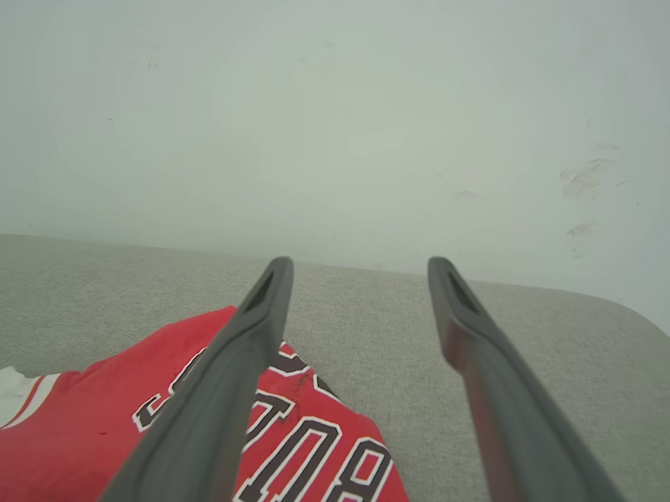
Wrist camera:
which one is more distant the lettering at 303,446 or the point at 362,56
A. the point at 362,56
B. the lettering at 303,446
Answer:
A
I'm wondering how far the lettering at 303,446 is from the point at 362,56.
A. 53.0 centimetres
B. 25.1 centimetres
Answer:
A
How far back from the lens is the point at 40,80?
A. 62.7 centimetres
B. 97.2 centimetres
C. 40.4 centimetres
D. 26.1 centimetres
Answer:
A
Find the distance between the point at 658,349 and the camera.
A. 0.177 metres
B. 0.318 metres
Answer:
B
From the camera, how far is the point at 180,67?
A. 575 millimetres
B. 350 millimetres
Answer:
A
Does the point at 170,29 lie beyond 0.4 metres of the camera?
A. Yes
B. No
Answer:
A
